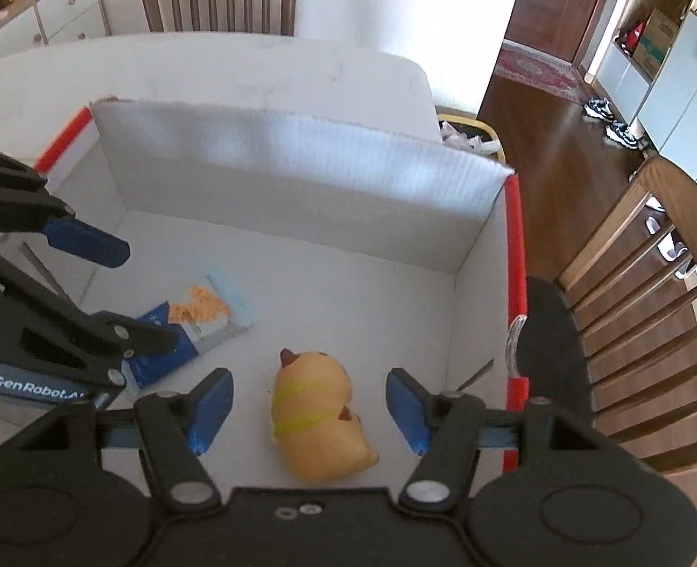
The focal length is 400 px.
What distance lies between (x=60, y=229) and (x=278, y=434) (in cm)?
14.7

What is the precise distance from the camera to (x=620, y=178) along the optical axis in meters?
1.660

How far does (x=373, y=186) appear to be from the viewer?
236 millimetres

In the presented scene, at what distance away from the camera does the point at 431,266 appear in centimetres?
28.6

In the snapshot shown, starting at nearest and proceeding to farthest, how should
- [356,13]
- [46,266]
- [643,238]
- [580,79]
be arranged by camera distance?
[46,266]
[356,13]
[643,238]
[580,79]

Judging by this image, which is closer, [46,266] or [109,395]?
[109,395]

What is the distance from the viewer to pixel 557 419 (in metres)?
0.080

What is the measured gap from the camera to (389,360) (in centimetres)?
25.2

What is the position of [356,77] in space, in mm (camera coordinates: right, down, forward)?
(14, -241, 427)

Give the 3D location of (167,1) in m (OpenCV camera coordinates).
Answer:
(-0.490, -0.802, 0.842)

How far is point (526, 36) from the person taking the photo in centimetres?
217.8

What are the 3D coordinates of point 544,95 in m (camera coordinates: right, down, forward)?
(1.161, -1.076, 1.950)

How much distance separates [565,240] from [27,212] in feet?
5.220

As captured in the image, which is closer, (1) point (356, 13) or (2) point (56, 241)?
(2) point (56, 241)

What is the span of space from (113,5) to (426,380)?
141.2 cm

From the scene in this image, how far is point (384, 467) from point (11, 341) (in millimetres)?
199

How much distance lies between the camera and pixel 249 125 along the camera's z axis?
0.697ft

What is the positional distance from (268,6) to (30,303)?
1134 millimetres

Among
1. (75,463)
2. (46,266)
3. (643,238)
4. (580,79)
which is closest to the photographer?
(75,463)

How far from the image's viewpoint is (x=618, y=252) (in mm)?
1387

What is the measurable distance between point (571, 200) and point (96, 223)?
1.734m

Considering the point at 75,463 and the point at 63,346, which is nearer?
the point at 75,463

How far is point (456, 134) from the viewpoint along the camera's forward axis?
1.129 metres
